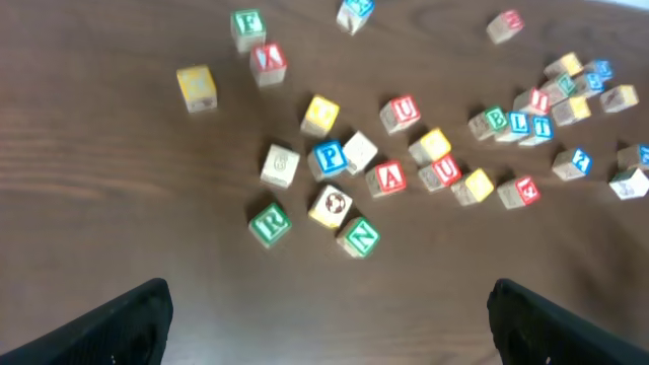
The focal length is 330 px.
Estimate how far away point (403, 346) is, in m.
0.343
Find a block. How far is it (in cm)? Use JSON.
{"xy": [195, 76], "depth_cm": 31.5}
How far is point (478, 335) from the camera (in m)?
0.370
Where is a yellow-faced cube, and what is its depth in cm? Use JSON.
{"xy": [322, 110], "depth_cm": 34.5}
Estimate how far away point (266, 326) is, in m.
0.311
